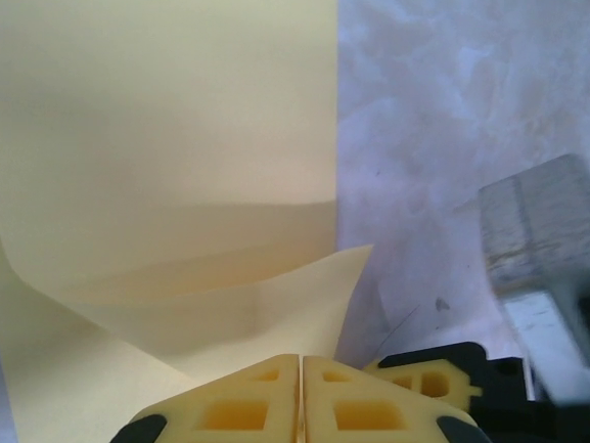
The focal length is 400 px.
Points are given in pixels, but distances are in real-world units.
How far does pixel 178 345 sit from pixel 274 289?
3.4 cm

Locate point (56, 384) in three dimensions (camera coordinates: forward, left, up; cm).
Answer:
(9.8, 5.8, -4.0)

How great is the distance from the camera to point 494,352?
0.229 metres

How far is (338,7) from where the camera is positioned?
12.5 centimetres

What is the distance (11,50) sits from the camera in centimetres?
8.2

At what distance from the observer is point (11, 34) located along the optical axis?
0.081 m

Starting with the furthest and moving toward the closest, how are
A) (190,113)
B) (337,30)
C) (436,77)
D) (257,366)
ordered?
(436,77) > (337,30) > (190,113) > (257,366)

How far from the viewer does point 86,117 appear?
0.300 feet

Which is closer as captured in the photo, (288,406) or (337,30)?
(288,406)

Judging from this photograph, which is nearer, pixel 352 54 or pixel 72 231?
pixel 72 231

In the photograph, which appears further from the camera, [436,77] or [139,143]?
[436,77]

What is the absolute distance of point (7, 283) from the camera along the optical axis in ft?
0.290

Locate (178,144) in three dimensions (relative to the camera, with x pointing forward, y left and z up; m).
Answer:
(0.104, 0.030, 0.020)

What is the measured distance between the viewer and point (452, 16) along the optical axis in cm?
15.5

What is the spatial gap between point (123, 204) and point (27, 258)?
0.078 ft

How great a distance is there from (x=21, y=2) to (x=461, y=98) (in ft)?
0.499

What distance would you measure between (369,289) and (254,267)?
5.4 cm

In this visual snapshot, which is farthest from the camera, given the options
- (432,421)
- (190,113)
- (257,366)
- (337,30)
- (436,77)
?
(436,77)

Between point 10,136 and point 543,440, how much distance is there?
14.1cm

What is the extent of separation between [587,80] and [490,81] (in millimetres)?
104

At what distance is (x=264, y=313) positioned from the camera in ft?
0.426

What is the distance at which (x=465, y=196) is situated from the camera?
0.183 m

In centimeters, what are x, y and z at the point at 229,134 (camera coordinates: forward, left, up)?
(11.2, 1.8, 2.4)
